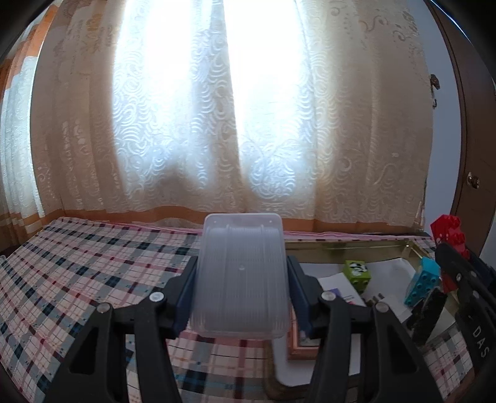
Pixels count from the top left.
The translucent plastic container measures two inches across.
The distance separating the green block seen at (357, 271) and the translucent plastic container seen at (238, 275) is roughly eight inches.
